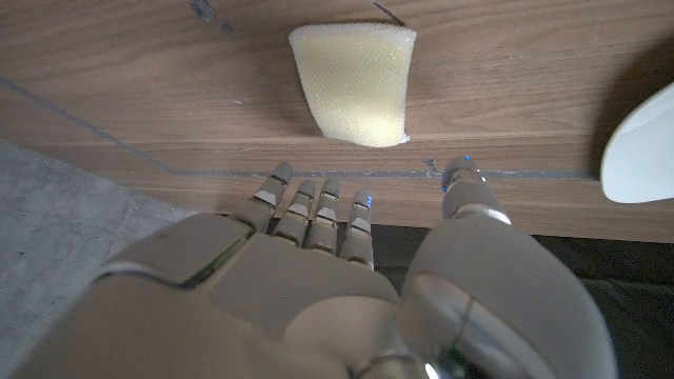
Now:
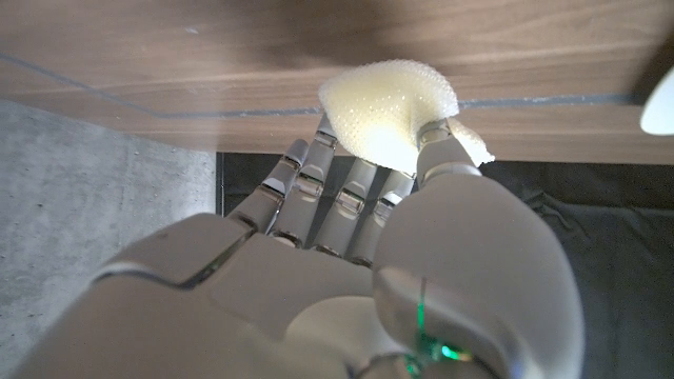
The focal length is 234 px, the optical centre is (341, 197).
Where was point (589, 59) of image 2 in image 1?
[539, 141]
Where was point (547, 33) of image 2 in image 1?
[505, 120]
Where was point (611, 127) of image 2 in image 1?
[571, 201]
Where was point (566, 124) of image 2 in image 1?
[534, 196]
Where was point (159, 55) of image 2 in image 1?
[199, 119]
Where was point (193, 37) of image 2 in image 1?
[234, 106]
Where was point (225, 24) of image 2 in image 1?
[264, 99]
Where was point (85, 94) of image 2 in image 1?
[114, 148]
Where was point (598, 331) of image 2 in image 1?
out of view
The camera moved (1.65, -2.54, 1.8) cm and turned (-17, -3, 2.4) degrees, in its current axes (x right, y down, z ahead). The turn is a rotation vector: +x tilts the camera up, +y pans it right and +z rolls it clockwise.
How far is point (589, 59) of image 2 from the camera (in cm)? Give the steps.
In image 1: (539, 141)
Lens distortion: small, but non-square pixels can throw off triangulation
Depth ≈ 16.4 cm
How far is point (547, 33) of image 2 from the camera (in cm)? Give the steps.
In image 1: (505, 120)
Lens distortion: small, but non-square pixels can throw off triangulation
Depth ≈ 14.4 cm
